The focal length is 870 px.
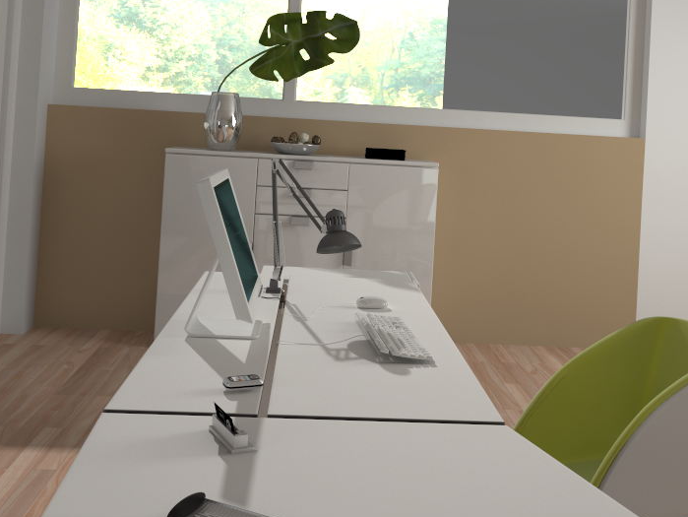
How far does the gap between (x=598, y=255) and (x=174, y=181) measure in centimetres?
259

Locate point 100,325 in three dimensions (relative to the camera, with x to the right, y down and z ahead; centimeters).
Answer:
(-143, 38, 531)

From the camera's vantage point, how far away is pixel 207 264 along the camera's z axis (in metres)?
4.90

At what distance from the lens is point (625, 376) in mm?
2374

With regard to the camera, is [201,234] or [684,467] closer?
[684,467]

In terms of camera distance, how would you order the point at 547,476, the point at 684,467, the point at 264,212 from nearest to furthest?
the point at 547,476 → the point at 684,467 → the point at 264,212

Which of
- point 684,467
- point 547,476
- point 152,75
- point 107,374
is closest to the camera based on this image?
point 547,476

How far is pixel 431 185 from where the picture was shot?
4872 mm

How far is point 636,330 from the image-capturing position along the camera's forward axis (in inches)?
93.3

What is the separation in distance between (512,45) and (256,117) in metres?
1.65

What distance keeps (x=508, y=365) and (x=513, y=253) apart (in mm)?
736

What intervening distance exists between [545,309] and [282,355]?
135 inches

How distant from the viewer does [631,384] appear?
2.39 m

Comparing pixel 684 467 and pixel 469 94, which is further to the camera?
pixel 469 94

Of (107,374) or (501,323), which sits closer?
(107,374)

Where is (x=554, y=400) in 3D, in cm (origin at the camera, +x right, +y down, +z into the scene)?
(54, 36, 230)

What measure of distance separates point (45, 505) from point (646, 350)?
1955 millimetres

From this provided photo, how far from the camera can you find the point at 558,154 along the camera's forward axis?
5242 millimetres

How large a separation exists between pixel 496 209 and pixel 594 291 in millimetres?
798

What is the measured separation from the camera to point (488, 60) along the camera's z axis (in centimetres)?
525

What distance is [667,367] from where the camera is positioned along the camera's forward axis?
2.36 meters

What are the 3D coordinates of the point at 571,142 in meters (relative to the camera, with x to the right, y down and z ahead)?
(1.40, -0.70, 5.23)

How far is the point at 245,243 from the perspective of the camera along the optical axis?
2.59 meters
